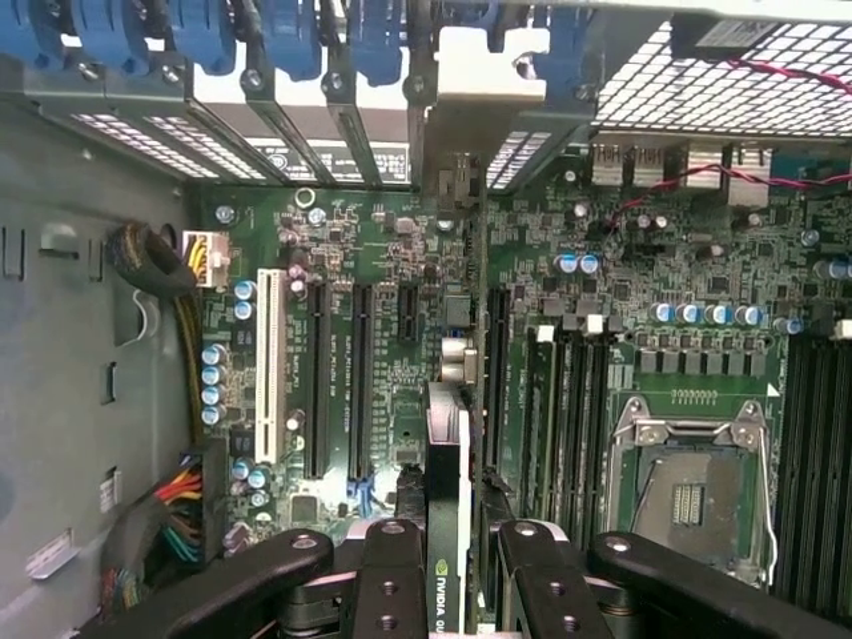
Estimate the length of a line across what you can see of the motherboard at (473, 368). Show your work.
Real span ≈ 26.9 cm
Edge pixels: (206, 353), (784, 387)
Span in pixels = √((784 - 206)² + (387 - 353)²) = 579 px
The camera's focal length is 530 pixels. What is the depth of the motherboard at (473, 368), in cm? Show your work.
Depth = focal length · real span / span in pixels = 530 · 26.9 / 579 = 24.6 cm
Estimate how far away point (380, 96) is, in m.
0.132
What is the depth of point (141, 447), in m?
0.204
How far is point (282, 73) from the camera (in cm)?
12.7
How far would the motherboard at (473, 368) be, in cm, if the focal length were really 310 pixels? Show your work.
Depth = focal length · real span / span in pixels = 310 · 26.9 / 579 = 14.4 cm
